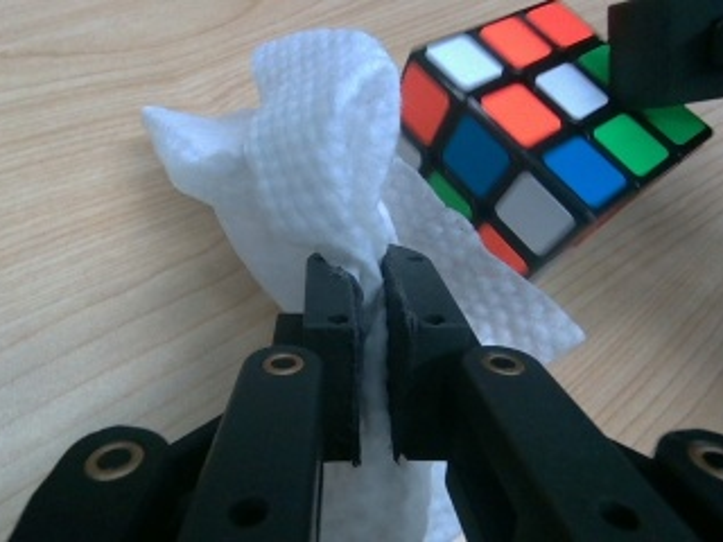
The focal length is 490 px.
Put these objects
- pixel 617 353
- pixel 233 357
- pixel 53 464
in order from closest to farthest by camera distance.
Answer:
pixel 53 464 < pixel 233 357 < pixel 617 353

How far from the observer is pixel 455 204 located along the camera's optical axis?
0.126 meters

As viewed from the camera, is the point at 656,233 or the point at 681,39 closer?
the point at 681,39

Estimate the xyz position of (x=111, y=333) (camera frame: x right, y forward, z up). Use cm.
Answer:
(-6.4, 12.0, -1.6)

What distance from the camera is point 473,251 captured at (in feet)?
0.371

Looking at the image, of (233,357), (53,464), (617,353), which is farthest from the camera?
(617,353)

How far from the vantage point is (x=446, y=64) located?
116 mm

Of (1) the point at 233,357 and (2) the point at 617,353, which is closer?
(1) the point at 233,357

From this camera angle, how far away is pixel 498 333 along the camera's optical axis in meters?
0.105

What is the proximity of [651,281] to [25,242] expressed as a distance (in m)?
0.198

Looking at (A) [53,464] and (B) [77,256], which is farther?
(B) [77,256]

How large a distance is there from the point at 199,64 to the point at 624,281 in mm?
167

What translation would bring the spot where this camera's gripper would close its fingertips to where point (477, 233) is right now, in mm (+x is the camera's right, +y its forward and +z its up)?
(28, 7, 17)

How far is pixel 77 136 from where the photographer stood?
0.145 metres

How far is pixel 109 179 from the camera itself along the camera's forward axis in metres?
0.141

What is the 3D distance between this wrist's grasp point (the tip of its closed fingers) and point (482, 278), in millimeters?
28

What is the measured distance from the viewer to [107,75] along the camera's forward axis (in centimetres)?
16.0

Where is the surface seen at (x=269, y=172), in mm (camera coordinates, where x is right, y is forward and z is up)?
(-14, 74, 15)

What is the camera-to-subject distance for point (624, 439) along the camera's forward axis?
0.473 ft

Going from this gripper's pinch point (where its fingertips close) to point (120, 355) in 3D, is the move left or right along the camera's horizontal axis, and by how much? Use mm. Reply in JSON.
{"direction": "left", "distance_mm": 60}

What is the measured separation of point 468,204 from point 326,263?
0.184ft

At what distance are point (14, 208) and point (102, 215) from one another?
24 millimetres

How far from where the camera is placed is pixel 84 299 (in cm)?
12.2

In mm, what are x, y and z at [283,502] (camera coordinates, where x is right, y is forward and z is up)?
(-6, 39, -18)

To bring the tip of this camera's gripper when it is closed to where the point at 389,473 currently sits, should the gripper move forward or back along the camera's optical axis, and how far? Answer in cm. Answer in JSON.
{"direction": "back", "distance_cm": 3.2}

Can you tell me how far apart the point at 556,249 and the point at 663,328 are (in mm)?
85

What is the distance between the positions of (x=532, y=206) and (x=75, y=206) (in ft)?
0.399
